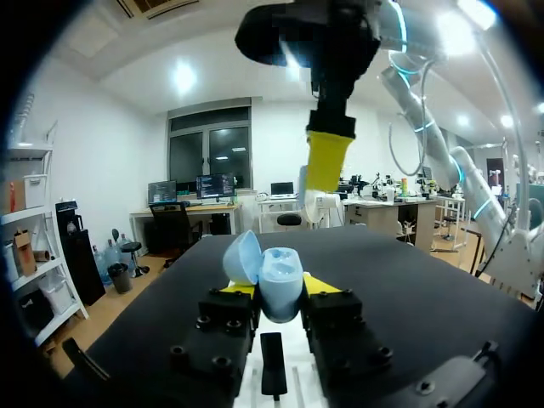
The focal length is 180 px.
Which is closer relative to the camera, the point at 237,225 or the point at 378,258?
the point at 378,258

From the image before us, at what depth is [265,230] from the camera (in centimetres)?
247.2

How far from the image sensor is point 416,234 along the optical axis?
153.9 centimetres

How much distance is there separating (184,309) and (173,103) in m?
3.184

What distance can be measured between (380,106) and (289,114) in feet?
5.857

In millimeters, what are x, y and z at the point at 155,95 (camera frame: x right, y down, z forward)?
(-1859, -1670, 1775)

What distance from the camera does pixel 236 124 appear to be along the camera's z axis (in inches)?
109.00

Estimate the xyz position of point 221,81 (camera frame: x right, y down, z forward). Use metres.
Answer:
(-0.823, -1.779, 1.954)

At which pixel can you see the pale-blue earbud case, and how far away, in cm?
(280,285), 8.8 cm

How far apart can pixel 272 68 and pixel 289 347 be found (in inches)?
101.02

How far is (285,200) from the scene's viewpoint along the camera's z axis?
7.619 feet

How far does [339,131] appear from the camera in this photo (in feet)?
0.284

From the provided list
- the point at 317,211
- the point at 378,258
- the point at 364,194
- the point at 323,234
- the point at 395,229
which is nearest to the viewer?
the point at 378,258

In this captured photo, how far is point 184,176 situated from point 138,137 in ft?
3.696

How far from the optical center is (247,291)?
0.087 m

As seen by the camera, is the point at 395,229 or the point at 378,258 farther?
the point at 395,229

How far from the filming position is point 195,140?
277.0 centimetres

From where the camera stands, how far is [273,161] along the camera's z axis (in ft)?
9.075
